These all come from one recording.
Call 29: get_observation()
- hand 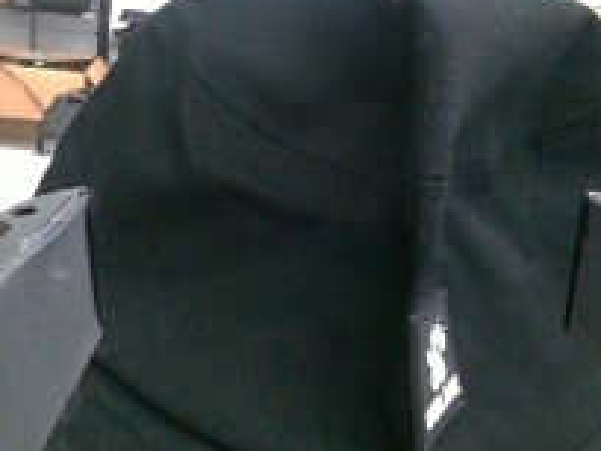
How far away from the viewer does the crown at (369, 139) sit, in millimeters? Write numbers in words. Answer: One hundred seventy-three millimetres.
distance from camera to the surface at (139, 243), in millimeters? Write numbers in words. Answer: One hundred eighty-two millimetres.
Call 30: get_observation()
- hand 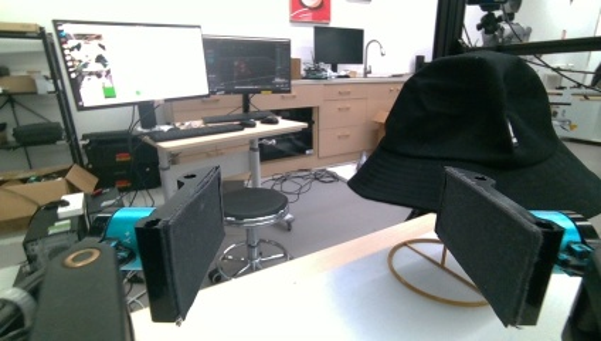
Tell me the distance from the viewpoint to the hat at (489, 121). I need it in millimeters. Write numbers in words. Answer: Three hundred twenty-five millimetres.
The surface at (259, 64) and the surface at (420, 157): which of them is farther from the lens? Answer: The surface at (259, 64).
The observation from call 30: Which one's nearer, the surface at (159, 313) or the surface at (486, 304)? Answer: The surface at (159, 313).
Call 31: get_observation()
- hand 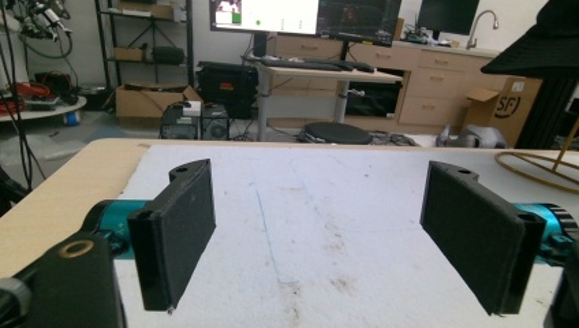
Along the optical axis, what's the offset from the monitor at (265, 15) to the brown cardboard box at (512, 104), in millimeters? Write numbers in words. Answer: One thousand fifty-eight millimetres.
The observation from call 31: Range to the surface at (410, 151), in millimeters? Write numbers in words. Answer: Four hundred eighty-seven millimetres.
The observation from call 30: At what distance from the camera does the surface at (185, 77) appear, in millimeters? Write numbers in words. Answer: One thousand five hundred seventy-two millimetres.
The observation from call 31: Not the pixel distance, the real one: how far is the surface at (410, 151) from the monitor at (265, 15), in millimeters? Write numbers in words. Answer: One thousand three hundred ninety-three millimetres.
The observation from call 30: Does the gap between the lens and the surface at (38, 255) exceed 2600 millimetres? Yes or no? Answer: No.
